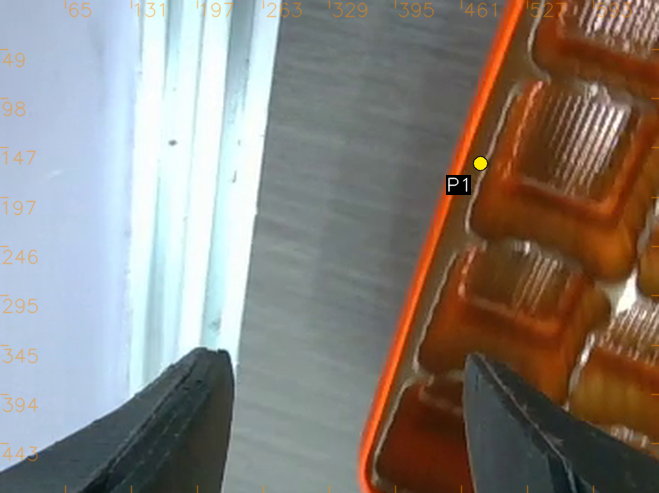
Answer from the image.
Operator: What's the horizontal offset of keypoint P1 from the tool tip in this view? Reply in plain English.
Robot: Maybe 3.3 centimetres to the right.
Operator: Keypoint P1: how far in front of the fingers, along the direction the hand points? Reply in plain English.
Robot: Keypoint P1 is 5.2 centimetres ahead.
